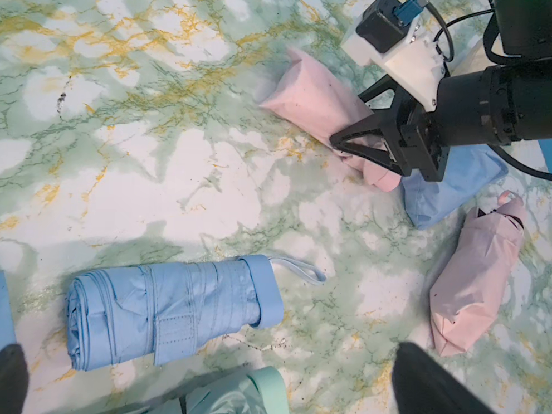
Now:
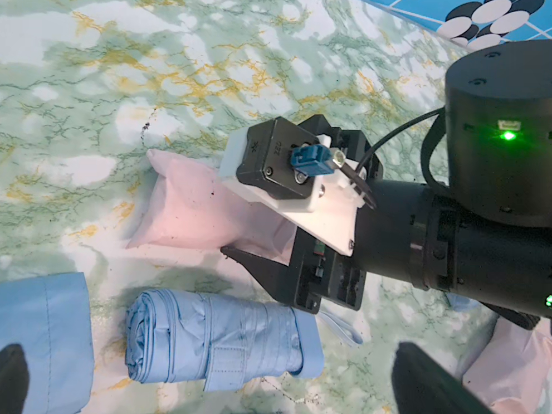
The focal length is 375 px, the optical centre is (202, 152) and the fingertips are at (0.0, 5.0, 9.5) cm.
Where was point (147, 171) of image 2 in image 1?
[69, 147]
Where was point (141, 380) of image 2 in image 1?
[83, 368]
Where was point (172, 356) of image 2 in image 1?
[112, 338]
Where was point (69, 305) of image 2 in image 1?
out of view
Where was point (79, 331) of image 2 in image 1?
[0, 335]
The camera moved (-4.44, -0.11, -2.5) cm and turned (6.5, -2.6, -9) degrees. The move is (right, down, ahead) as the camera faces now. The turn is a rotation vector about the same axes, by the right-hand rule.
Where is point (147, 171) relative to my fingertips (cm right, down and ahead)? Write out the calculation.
Match in image 1: (69, 147)
Lens distortion: small
With the camera's turn undone = (69, 147) rotated by (-6.5, 2.6, 9) degrees = (87, 170)
Parallax in x = 87 - 147 = -60 px
Pixels from centre = 87 - 202 = -115 px
Depth = (focal length * move right - pixels from centre * move ahead) / parallax = (375 * (-4.44) - (-115) * (-2.5)) / (-60) = (-1665 - 287.5) / (-60) = -1952.5 / (-60) = 32.5 cm
Right of the camera = (x - centre x) * depth / focal length = (147 - 202) * 32.5 / 375 = -4.8 cm
Down from the camera = (y - centre y) * depth / focal length = (171 - 152) * 32.5 / 375 = 1.6 cm
Offset = (right, down, depth) - fingertips = (-4.8, 1.6, 32.5) - (0.0, 5.0, 9.5) = (-4.8, -3.4, 23.0) cm
Between the fingers? no
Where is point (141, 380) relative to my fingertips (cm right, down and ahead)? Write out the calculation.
Match in image 1: (83, 368)
Lens distortion: small
With the camera's turn undone = (83, 368) rotated by (-6.5, 2.6, 9) degrees = (56, 403)
Parallax in x = 56 - 141 = -85 px
Pixels from centre = 56 - 202 = -146 px
Depth = (focal length * move right - pixels from centre * move ahead) / parallax = (375 * (-4.44) - (-146) * (-2.5)) / (-85) = (-1665 - 365) / (-85) = -2030 / (-85) = 23.9 cm
Right of the camera ~ -3.9 cm
Down from the camera ~ 13.6 cm
Offset = (right, down, depth) - fingertips = (-3.9, 13.6, 23.9) - (0.0, 5.0, 9.5) = (-3.9, 8.6, 14.4) cm
Between the fingers? no
